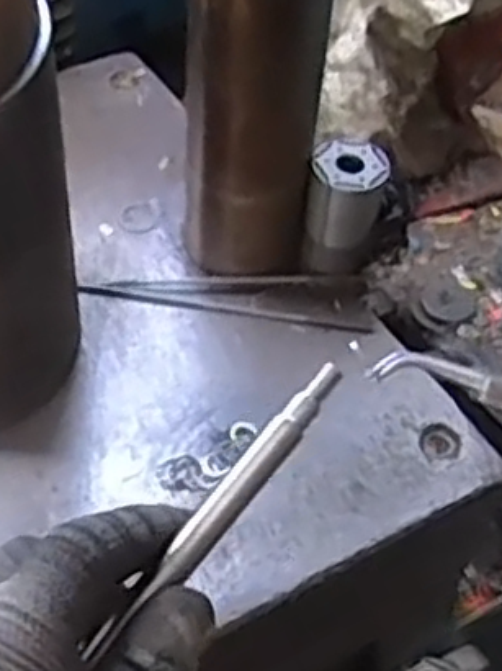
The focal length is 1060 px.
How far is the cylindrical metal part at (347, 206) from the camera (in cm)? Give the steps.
Edge pixels: (354, 139), (338, 274)
True size ≈ 7.1 cm
Size in pixels = √((354 − 338)² + (274 − 139)²) = 136 px
Depth = focal length × true size / size in pixels = 1060 × 7.1 / 136 = 55.3 cm
